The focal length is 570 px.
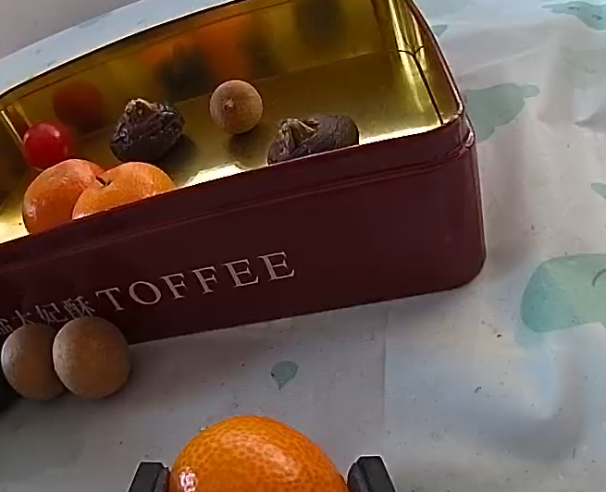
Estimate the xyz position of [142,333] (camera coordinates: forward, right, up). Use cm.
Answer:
(17.5, -5.1, -2.7)

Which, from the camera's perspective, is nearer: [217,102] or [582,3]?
[217,102]

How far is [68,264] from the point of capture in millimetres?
156

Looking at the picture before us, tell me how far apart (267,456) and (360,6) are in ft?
0.788

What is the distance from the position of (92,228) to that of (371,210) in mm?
74

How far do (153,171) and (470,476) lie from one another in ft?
0.492

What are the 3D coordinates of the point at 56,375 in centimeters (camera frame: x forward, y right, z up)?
(16.3, -7.7, -3.9)

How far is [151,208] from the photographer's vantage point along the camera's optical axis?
0.144m

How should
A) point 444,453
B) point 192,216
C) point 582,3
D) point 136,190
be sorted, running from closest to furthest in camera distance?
1. point 444,453
2. point 192,216
3. point 136,190
4. point 582,3

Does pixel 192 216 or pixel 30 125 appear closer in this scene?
pixel 192 216

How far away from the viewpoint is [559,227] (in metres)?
0.166

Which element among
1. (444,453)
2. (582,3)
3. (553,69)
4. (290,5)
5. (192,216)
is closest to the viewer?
(444,453)

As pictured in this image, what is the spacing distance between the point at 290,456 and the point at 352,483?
17 millimetres

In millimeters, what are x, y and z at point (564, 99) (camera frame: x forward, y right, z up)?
(217, 110, 64)

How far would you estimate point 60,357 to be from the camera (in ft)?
0.504

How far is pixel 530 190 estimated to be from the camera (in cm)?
18.2

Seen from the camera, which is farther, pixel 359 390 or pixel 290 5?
pixel 290 5

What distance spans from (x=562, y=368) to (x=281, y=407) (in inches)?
2.89

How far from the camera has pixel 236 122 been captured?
0.258 m

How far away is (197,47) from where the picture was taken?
29.3 cm

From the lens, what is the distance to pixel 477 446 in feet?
0.399

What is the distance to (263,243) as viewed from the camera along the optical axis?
0.151 metres

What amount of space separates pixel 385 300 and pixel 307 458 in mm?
69
